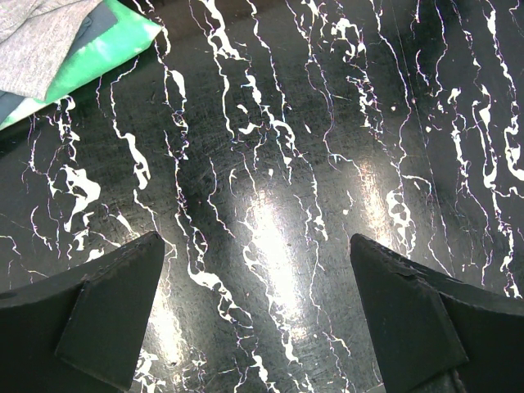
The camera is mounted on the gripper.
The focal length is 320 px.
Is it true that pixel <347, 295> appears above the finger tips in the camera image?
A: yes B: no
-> B
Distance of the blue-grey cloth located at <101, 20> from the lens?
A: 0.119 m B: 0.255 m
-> B
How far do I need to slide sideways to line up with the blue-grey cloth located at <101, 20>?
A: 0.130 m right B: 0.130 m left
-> B
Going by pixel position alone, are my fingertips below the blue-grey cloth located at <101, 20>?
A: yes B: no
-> A
